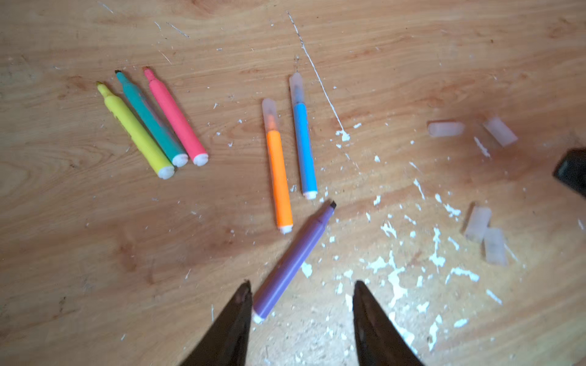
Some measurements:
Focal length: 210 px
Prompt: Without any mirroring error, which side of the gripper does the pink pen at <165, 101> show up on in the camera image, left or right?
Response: left

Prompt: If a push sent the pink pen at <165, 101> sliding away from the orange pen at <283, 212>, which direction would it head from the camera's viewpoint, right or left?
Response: left

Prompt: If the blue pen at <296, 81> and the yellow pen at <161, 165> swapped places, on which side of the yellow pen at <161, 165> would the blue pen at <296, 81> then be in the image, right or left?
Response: left

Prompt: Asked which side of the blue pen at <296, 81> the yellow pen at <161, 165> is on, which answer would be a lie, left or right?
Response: right

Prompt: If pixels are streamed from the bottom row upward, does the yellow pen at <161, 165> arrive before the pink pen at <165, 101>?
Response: yes

